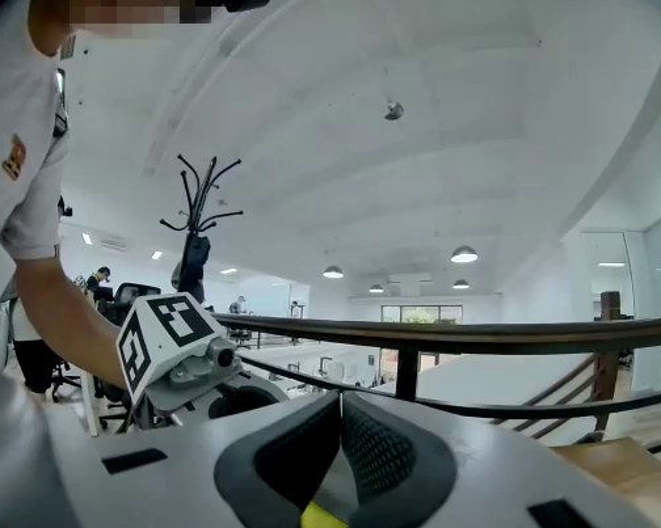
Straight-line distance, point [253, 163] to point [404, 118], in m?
2.83
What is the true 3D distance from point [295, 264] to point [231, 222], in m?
2.63
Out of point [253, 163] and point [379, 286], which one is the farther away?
point [379, 286]
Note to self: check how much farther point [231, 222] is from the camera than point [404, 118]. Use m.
3.14
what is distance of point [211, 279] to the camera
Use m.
7.07
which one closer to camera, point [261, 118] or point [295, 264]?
point [261, 118]
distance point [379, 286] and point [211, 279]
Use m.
6.49
